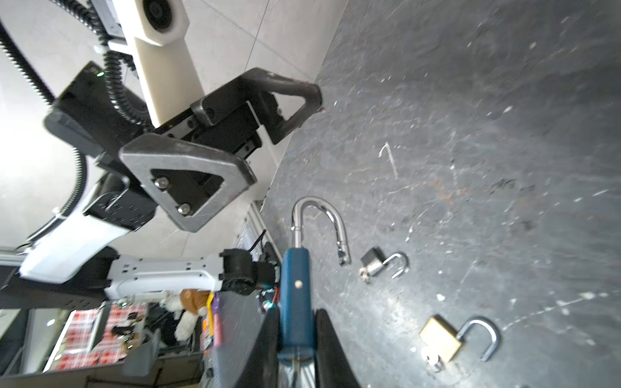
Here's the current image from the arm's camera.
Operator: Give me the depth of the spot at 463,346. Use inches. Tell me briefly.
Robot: Maybe 9.2 in.
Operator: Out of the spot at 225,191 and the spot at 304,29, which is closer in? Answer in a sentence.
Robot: The closer one is the spot at 225,191.
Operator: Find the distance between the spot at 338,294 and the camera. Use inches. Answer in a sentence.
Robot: The depth is 15.2 in.
